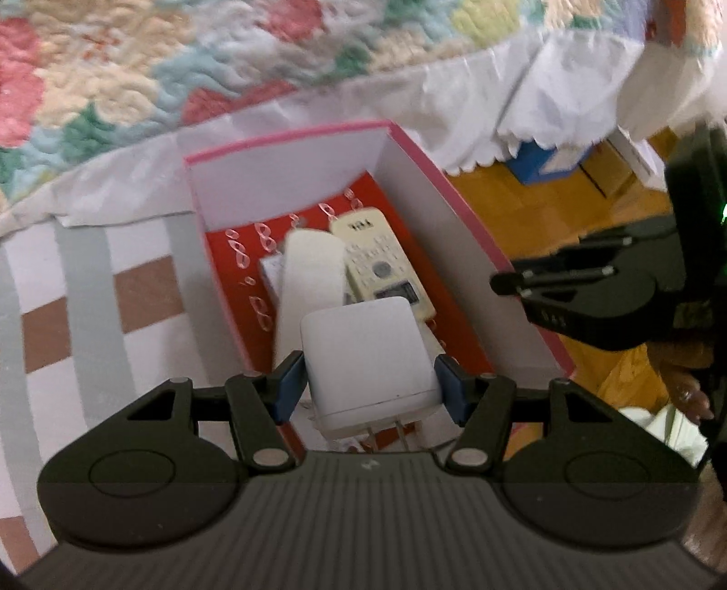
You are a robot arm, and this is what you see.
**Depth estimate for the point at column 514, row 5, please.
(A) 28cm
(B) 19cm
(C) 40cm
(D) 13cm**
A

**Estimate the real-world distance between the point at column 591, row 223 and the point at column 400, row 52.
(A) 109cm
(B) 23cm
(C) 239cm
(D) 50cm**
D

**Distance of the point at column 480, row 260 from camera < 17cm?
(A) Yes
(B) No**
B

